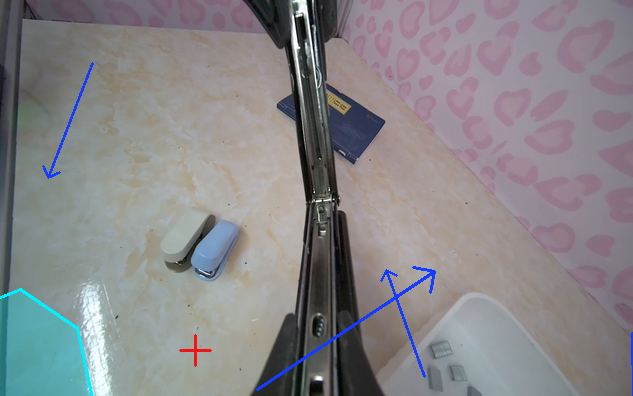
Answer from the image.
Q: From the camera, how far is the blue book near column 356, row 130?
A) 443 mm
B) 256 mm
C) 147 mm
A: A
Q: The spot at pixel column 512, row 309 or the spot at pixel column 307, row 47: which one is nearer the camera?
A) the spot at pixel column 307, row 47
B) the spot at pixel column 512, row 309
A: A
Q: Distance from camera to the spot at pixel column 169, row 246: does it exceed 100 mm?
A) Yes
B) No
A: A
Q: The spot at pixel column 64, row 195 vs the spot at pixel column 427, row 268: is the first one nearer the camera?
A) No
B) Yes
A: B
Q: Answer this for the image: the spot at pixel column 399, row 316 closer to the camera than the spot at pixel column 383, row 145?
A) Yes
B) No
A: A
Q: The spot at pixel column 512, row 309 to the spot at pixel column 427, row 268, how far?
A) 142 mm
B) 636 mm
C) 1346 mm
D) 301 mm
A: A
